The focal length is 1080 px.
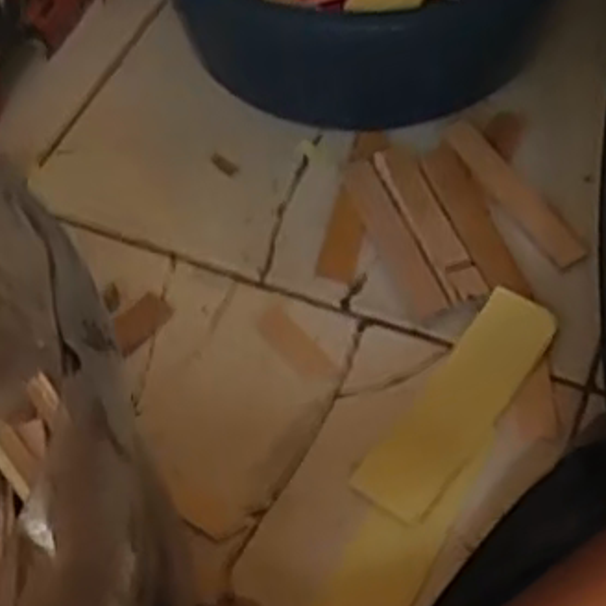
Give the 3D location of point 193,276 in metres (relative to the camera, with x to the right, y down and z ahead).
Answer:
(-0.070, -0.017, 0.686)

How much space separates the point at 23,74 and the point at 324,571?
17.06 inches

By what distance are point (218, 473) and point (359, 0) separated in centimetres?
32.8

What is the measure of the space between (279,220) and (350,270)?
64 millimetres

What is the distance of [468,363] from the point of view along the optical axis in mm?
626

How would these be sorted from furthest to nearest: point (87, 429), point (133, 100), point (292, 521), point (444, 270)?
point (133, 100)
point (444, 270)
point (292, 521)
point (87, 429)

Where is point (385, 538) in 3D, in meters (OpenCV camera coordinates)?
(0.043, 0.124, 0.571)

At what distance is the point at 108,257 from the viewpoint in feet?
2.267

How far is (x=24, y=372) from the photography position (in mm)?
641

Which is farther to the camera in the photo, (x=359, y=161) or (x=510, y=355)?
(x=359, y=161)

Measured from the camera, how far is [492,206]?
70.7 centimetres

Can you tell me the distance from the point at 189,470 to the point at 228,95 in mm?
296

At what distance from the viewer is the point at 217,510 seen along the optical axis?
23.56 inches

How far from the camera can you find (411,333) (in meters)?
0.653

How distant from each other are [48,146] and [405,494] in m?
0.383

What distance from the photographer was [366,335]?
657mm

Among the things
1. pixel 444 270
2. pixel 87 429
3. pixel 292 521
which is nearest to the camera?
pixel 87 429

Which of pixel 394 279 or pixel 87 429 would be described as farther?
pixel 394 279

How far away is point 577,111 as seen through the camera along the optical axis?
752 mm

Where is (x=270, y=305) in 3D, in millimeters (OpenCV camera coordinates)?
(-20, 2, 676)

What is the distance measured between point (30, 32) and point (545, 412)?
1.525ft

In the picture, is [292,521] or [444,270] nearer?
[292,521]

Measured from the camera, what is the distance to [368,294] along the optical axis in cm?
66.4
